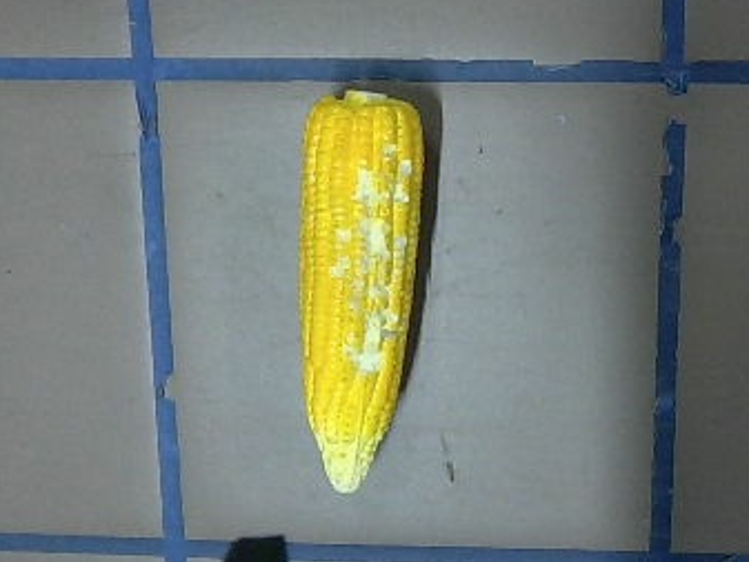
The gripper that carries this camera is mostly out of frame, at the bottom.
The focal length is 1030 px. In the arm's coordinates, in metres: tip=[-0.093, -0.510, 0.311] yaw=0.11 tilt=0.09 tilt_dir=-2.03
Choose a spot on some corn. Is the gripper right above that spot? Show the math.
Corn: pixel (363, 167)
Going straight down, the gripper lands at: (577, 187)
Offset right in the picture: about -0.090 m
Offset up in the picture: about 0.017 m
Picture right, in the arm's axes = (cos(yaw), sin(yaw)) = (cos(0.11), sin(0.11)) = (0.994, 0.110)
Picture up, in the arm's axes = (-sin(yaw), cos(yaw)) = (-0.110, 0.994)
Move = offset right * picture right + offset up * picture up = -0.090 * (0.994, 0.110) + 0.017 * (-0.110, 0.994) = (-0.091, 0.007) m
Target = tip + move = (-0.093, -0.510) + (-0.091, 0.007) = (-0.184, -0.503) m
Distance to move = sqrt((-0.091)^2 + 0.007^2) = 0.091 m
Lined up (within 0.02 m)? 0.091 >= 0.02, so no
